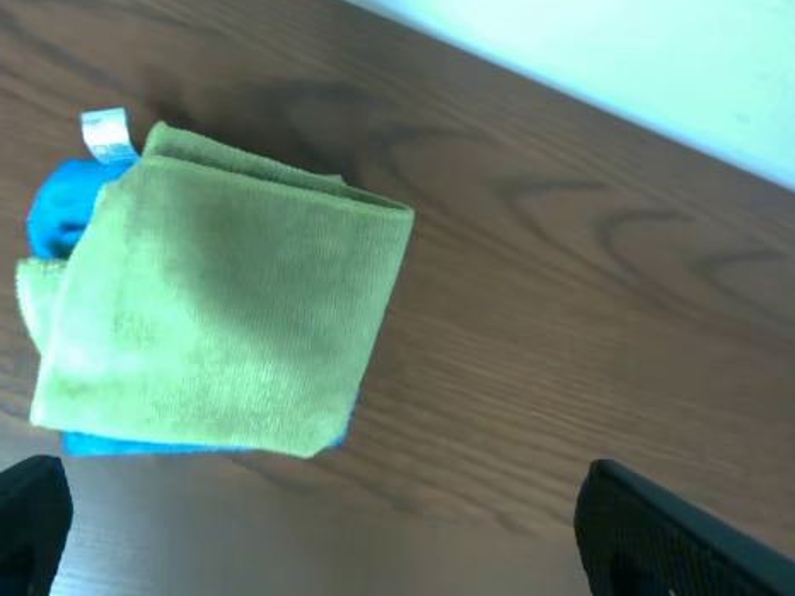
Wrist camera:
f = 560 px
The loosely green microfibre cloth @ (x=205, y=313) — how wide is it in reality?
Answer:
Close to 14.7 cm.
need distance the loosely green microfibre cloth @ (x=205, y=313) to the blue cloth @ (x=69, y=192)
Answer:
Straight line: 9.3 cm.
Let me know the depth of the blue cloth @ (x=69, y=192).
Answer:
I'd estimate 26.4 cm.
